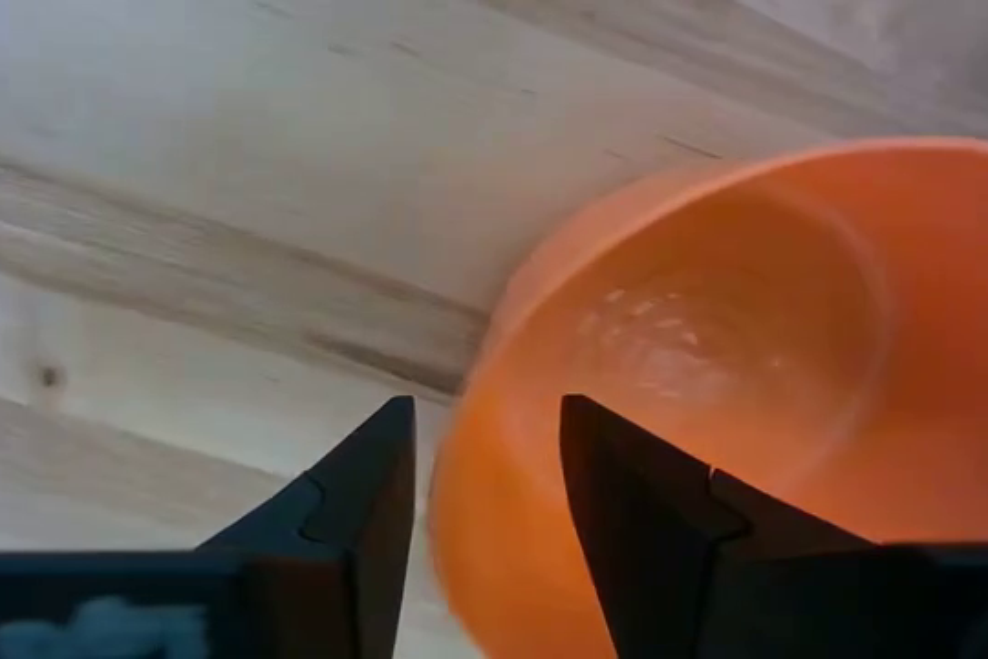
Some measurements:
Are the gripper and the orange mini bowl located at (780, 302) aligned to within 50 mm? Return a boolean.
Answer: False
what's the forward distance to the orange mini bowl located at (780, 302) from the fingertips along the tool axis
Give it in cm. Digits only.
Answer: 2.9
